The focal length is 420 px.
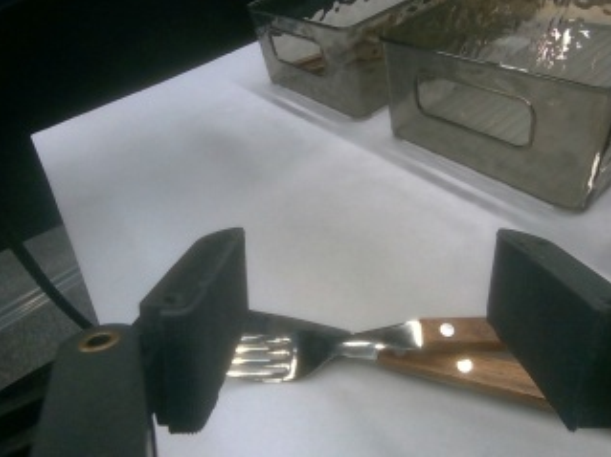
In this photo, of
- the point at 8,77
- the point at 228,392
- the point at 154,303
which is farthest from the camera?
the point at 8,77

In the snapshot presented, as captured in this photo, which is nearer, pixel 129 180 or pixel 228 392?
pixel 228 392

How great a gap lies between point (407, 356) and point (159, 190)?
240mm

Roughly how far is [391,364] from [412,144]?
17.9cm

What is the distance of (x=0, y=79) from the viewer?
3.516 ft

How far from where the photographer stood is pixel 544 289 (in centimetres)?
7.7

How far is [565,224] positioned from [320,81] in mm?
228

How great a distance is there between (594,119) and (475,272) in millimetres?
92

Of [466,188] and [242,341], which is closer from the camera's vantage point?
[242,341]

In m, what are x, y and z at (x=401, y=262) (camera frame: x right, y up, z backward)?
(0.054, -0.019, -0.230)

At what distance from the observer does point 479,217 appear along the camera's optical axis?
0.241 metres

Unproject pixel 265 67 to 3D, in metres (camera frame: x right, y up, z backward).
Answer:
(-0.045, 0.182, -0.473)

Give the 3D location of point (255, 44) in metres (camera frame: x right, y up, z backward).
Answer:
(-0.062, 0.234, -0.533)

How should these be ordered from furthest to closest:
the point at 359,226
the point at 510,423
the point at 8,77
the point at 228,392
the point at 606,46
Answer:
the point at 8,77, the point at 606,46, the point at 359,226, the point at 228,392, the point at 510,423

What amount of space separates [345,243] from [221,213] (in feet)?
0.323

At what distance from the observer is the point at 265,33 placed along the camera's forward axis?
396 millimetres

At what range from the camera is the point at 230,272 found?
9.2 cm

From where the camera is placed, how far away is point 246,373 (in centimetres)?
20.1

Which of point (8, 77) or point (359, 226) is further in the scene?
point (8, 77)

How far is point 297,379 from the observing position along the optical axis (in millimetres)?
194

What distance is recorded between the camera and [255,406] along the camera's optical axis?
0.189 metres

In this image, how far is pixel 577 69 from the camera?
1.081ft

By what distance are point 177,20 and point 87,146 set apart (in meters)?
0.894
